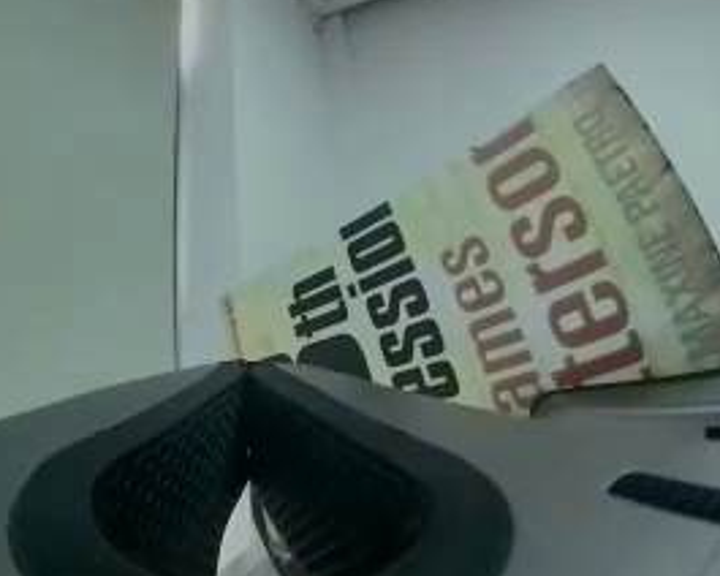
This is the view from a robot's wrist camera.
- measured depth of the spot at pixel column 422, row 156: 2.12 m
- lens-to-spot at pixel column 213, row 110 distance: 1.21 m
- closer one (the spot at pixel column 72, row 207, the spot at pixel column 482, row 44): the spot at pixel column 72, row 207
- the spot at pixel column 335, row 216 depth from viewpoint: 2.02 m
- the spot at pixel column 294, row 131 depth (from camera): 1.65 m
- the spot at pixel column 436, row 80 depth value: 2.09 m
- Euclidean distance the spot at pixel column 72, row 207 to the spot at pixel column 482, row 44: 2.18 m
